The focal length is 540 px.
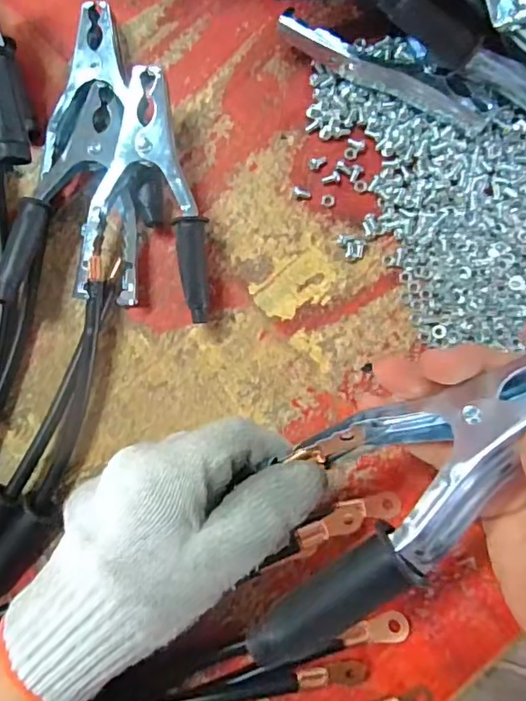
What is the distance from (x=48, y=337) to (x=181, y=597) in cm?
18.0

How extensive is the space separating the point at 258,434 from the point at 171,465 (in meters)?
0.043

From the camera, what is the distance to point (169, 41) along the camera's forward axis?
13.11 inches

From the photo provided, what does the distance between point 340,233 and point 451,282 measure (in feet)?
0.234

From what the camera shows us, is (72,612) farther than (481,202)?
No

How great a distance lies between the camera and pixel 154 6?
0.333 m

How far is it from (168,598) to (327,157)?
25.5cm

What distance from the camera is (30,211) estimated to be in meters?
0.292

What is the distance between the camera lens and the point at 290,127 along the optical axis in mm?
331

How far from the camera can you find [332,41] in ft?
1.009

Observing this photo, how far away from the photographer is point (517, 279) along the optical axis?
0.321 meters

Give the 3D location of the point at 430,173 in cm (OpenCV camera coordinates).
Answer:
(10.2, -10.9, 32.3)

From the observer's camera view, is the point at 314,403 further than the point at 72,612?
Yes

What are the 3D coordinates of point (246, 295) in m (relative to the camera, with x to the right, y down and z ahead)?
(-0.010, -0.035, 0.327)

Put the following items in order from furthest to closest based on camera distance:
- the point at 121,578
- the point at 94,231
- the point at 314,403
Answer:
the point at 314,403
the point at 94,231
the point at 121,578

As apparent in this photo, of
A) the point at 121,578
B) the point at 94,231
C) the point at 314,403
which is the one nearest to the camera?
the point at 121,578

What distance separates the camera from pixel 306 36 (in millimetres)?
306

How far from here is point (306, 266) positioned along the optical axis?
329mm

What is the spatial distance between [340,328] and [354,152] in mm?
111

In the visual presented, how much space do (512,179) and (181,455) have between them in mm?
258

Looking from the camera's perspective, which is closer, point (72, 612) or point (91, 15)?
point (72, 612)

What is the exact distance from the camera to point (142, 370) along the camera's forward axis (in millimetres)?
325

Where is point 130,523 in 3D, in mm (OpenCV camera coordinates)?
(-52, 66, 213)
